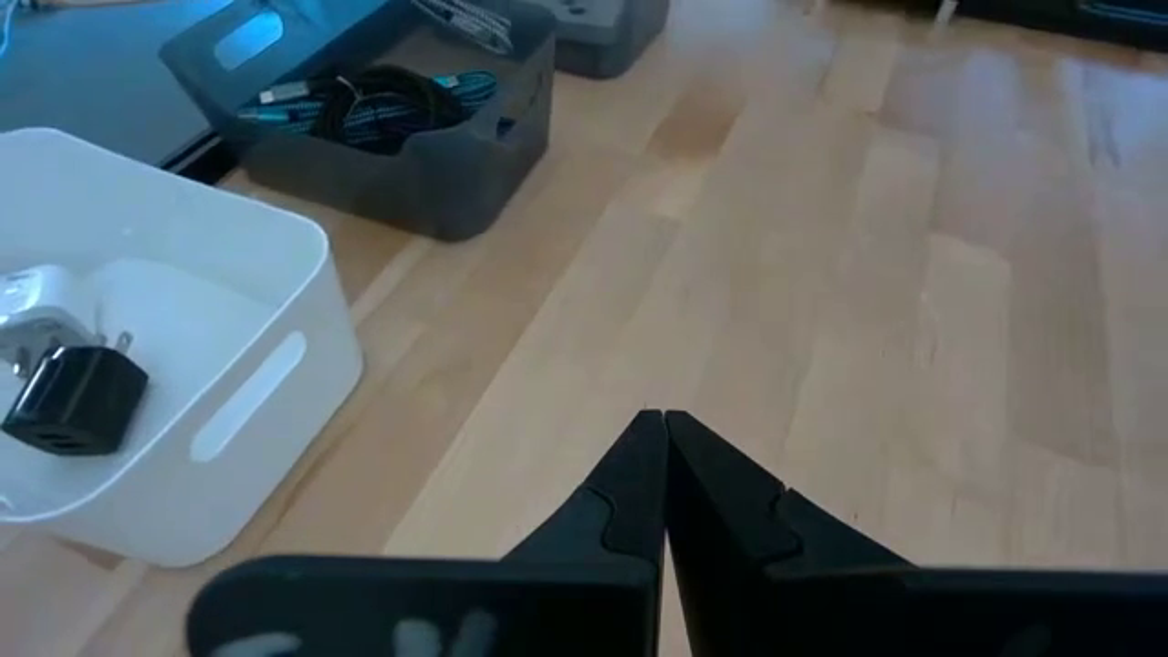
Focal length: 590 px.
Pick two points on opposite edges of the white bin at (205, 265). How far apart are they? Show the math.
True span ≈ 16.8 cm
Edge pixels: (180, 177), (180, 564)
Span in the image = 564 - 177 = 387 px
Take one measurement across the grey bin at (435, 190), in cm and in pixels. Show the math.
True span ≈ 20.4 cm
Edge pixels: (209, 117), (549, 122)
Span in the image = √((549 - 209)² + (122 - 117)²) = 340 px
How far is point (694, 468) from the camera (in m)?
0.080
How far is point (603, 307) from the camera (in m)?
0.332
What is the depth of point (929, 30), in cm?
55.2
